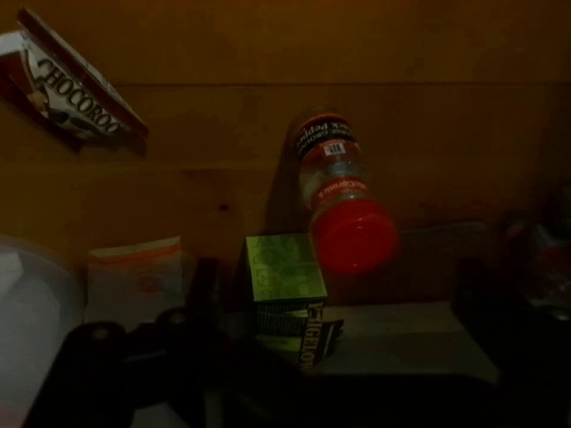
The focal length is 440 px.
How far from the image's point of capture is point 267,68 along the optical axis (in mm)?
332

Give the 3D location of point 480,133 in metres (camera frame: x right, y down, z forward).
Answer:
(0.173, -0.072, 0.402)

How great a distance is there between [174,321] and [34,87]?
0.805ft

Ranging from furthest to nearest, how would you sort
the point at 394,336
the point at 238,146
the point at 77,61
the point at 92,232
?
the point at 394,336 > the point at 92,232 > the point at 238,146 > the point at 77,61

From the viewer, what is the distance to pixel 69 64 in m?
0.266

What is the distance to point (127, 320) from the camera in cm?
36.8

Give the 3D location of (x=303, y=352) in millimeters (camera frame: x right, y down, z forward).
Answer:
(17, 140, 440)

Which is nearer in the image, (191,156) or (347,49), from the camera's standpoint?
(347,49)

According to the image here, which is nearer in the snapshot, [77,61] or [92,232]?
[77,61]

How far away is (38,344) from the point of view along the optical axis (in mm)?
361

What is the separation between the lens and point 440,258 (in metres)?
0.526

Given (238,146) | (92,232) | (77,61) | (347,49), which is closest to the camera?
(77,61)

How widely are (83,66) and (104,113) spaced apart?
0.033m

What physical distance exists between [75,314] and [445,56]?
0.403 m

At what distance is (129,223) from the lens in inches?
16.77

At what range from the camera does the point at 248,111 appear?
35.5cm

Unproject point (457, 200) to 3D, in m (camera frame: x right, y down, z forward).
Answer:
(0.174, -0.014, 0.458)

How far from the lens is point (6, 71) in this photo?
0.902 ft

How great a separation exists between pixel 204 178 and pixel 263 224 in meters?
0.085

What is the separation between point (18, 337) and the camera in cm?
35.5

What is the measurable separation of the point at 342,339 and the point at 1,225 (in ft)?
1.266

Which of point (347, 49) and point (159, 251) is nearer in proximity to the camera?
point (347, 49)

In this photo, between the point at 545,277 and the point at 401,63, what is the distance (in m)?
0.316
